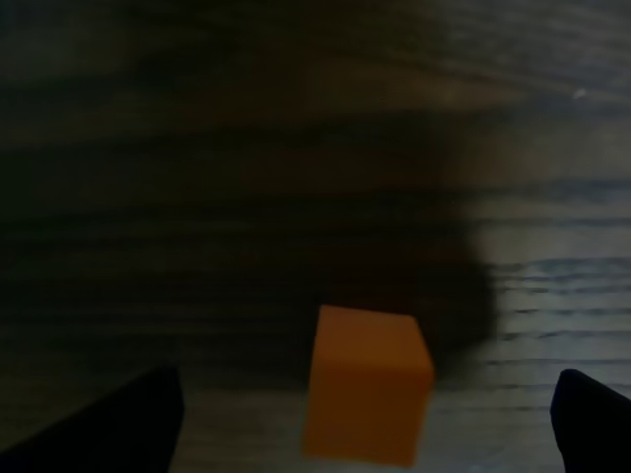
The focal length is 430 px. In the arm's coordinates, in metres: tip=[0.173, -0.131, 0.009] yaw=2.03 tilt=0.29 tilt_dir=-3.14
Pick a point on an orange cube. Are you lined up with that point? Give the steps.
Orange cube: pixel (370, 385)
Where the gripper would land: (362, 395)
Gap right in the picture: about 0.001 m
Gap up in the picture: about 0.006 m
Picture right, in the arm's axes = (cos(yaw), sin(yaw)) = (cos(2.03), sin(2.03)) = (-0.443, 0.896)
Picture up, in the arm's axes = (-sin(yaw), cos(yaw)) = (-0.896, -0.443)
Move = gap right * picture right + gap up * picture up = 0.001 * (-0.443, 0.896) + 0.006 * (-0.896, -0.443) = (-0.006, -0.002) m
New position = tip + move = (0.173, -0.131) + (-0.006, -0.002) = (0.167, -0.133) m
Distance to move = sqrt((-0.006)^2 + (-0.002)^2) = 0.006 m
Lined up (within 0.02 m)? 0.006 < 0.02, so yes
